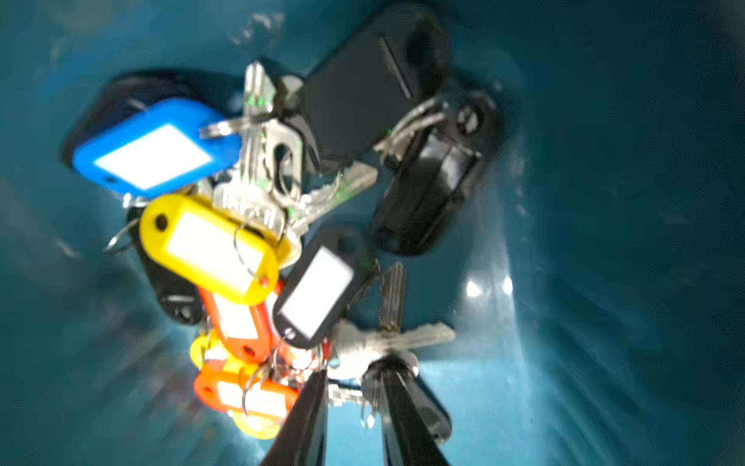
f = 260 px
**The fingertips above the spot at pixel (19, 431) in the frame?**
yes

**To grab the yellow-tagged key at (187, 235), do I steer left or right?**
left

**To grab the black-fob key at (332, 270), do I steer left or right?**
left

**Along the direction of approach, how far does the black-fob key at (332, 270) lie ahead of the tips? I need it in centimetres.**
0.9 cm

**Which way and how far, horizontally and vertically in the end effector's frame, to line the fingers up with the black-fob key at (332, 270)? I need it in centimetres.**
1.1 cm left; 4.0 cm up

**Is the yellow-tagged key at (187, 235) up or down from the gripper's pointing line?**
up

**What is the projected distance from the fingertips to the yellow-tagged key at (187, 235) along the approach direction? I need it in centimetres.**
1.0 cm

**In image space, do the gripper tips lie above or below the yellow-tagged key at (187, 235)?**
below

